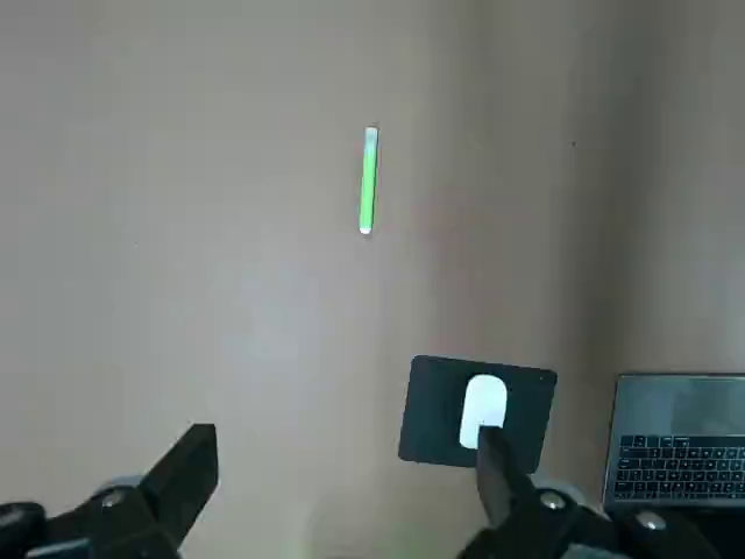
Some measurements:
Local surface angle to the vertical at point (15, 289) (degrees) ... 90 deg
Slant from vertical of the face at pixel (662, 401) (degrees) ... 90 deg
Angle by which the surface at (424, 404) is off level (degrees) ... 0 deg
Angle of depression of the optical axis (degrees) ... 80 deg
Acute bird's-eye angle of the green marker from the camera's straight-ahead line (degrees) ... 4 deg
